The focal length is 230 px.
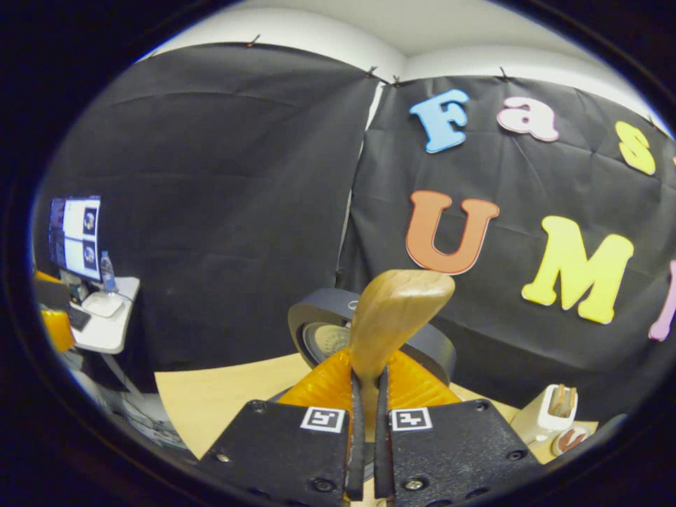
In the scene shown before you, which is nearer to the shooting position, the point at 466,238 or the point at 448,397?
the point at 448,397

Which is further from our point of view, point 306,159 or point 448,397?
point 306,159

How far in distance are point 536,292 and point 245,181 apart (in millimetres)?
1221

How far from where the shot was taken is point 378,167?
2.899 ft

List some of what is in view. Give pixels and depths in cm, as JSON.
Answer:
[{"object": "smooth wooden spoon", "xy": [394, 317], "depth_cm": 8.4}]

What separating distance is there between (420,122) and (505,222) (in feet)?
1.94

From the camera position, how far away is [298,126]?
0.83 m

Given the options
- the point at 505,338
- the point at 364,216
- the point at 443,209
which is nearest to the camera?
the point at 505,338

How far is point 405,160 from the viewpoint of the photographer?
0.81 meters

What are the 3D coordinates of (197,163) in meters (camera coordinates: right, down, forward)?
(-0.633, -0.451, 0.777)

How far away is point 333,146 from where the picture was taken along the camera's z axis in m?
0.86

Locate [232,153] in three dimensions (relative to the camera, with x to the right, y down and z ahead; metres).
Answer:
(-0.493, -0.513, 0.849)

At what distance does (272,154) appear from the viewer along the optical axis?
34.58 inches

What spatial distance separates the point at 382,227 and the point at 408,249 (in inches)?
5.76

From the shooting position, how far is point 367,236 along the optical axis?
2.973 feet

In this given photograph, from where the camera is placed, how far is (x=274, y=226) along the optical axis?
897 mm

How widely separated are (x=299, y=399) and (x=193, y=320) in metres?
1.13

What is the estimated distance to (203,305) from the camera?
3.098 ft
